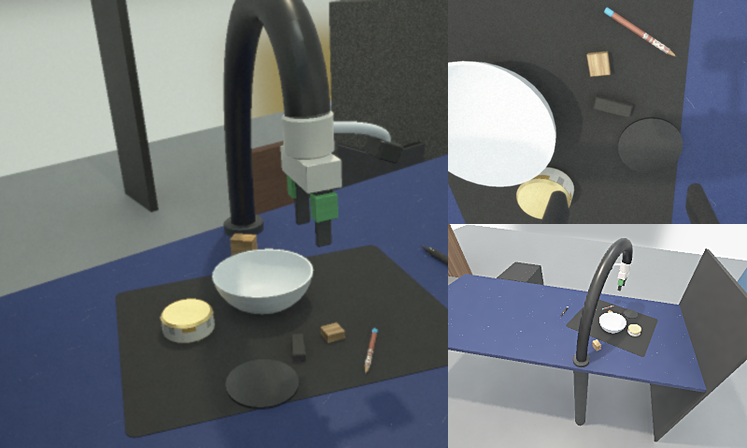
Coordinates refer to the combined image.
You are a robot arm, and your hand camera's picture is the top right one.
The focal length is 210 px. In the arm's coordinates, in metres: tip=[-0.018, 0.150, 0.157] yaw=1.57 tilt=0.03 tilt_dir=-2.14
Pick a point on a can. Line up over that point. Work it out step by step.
Can: pixel (542, 190)
Where the gripper would land: (625, 88)
Error right in the image: about -0.133 m
Error up in the image: about -0.148 m
Image right, in the arm's axes = (cos(yaw), sin(yaw)) = (cos(1.57), sin(1.57)) = (0.001, 1.000)
Image up, in the arm's axes = (-sin(yaw), cos(yaw)) = (-1.000, 0.001)
Move = error right * image right + error up * image up = -0.133 * (0.001, 1.000) + (-0.148) * (-1.000, 0.001) = (0.148, -0.133) m
Target = tip + move = (-0.018, 0.150) + (0.148, -0.133) = (0.130, 0.017) m
Length of the move = sqrt(0.148^2 + (-0.133)^2) = 0.199 m
Lined up already (within 0.02 m)? 0.199 >= 0.02, so no
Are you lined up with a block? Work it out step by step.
Block: pixel (598, 63)
Where the gripper would land: (625, 88)
Error right in the image: about -0.032 m
Error up in the image: about 0.039 m
Image right, in the arm's axes = (cos(yaw), sin(yaw)) = (cos(1.57), sin(1.57)) = (0.001, 1.000)
Image up, in the arm's axes = (-sin(yaw), cos(yaw)) = (-1.000, 0.001)
Move = error right * image right + error up * image up = -0.032 * (0.001, 1.000) + 0.039 * (-1.000, 0.001) = (-0.039, -0.032) m
Target = tip + move = (-0.018, 0.150) + (-0.039, -0.032) = (-0.057, 0.118) m
Length of the move = sqrt((-0.039)^2 + (-0.032)^2) = 0.050 m
Lined up (within 0.02 m)? 0.050 >= 0.02, so no
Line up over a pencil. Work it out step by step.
Pencil: pixel (638, 31)
Where the gripper would land: (625, 88)
Error right in the image: about 0.019 m
Error up in the image: about 0.076 m
Image right, in the arm's axes = (cos(yaw), sin(yaw)) = (cos(1.57), sin(1.57)) = (0.001, 1.000)
Image up, in the arm's axes = (-sin(yaw), cos(yaw)) = (-1.000, 0.001)
Move = error right * image right + error up * image up = 0.019 * (0.001, 1.000) + 0.076 * (-1.000, 0.001) = (-0.076, 0.019) m
Target = tip + move = (-0.018, 0.150) + (-0.076, 0.019) = (-0.094, 0.169) m
Length of the move = sqrt((-0.076)^2 + 0.019^2) = 0.078 m
Lined up already (within 0.02 m)? 0.078 >= 0.02, so no
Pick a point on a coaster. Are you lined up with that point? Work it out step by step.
Coaster: pixel (650, 145)
Where the gripper would land: (625, 88)
Error right in the image: about 0.036 m
Error up in the image: about -0.093 m
Image right, in the arm's axes = (cos(yaw), sin(yaw)) = (cos(1.57), sin(1.57)) = (0.001, 1.000)
Image up, in the arm's axes = (-sin(yaw), cos(yaw)) = (-1.000, 0.001)
Move = error right * image right + error up * image up = 0.036 * (0.001, 1.000) + (-0.093) * (-1.000, 0.001) = (0.093, 0.036) m
Target = tip + move = (-0.018, 0.150) + (0.093, 0.036) = (0.075, 0.186) m
Length of the move = sqrt(0.093^2 + 0.036^2) = 0.100 m
Lined up (within 0.02 m)? 0.100 >= 0.02, so no
